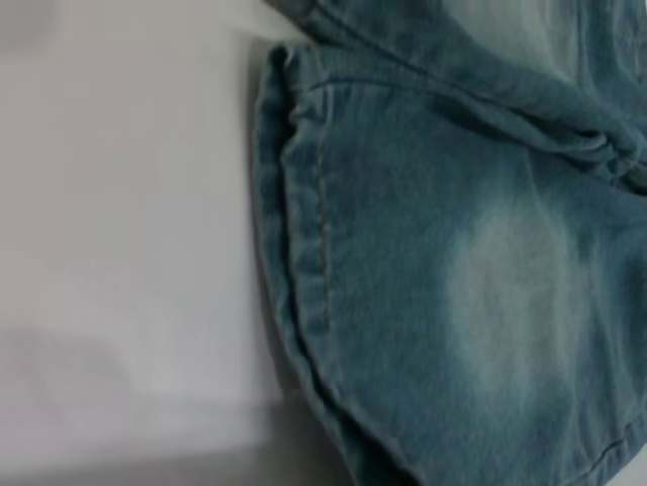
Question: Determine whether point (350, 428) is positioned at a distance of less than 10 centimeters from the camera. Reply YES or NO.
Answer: NO.

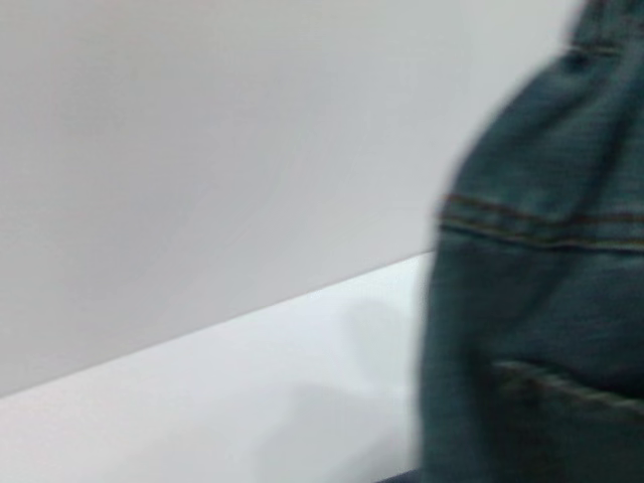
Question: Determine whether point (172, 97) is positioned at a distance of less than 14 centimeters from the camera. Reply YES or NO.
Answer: NO.

